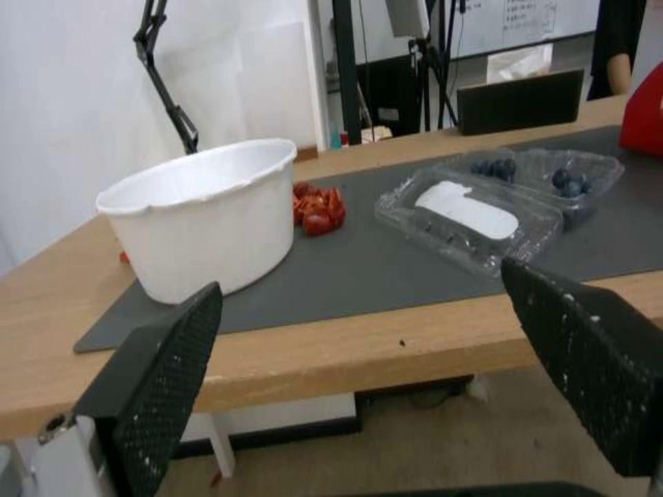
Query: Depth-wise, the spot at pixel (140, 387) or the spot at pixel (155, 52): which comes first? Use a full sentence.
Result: Of the spot at pixel (140, 387) and the spot at pixel (155, 52), the shallower in depth is the spot at pixel (140, 387).
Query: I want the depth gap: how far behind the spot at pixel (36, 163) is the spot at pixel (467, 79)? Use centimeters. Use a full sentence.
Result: From the viewpoint, the spot at pixel (467, 79) is farther than the spot at pixel (36, 163) by approximately 174.3 cm.
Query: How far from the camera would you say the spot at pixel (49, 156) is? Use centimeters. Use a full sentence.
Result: The camera sees the spot at pixel (49, 156) at a depth of 85.8 cm.
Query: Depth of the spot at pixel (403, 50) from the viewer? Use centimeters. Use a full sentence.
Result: Looking through the camera, the spot at pixel (403, 50) is about 259.5 cm away.
